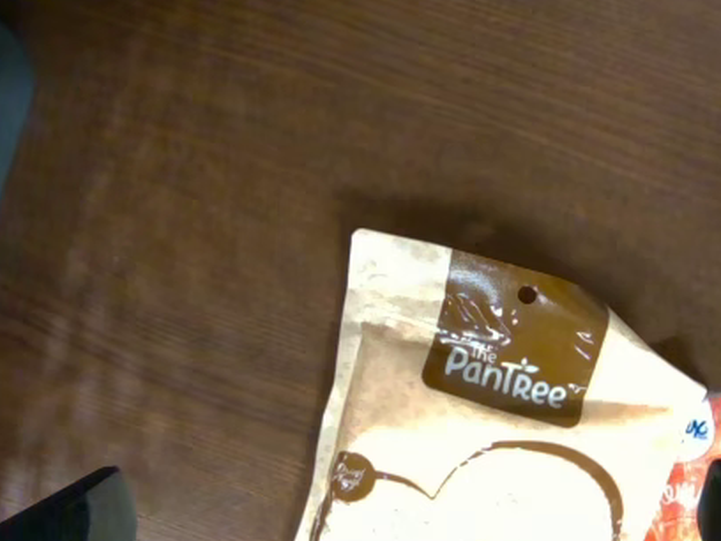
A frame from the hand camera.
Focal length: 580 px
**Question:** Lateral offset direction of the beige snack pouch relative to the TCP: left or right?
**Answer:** right

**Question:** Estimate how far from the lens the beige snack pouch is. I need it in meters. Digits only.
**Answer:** 0.246

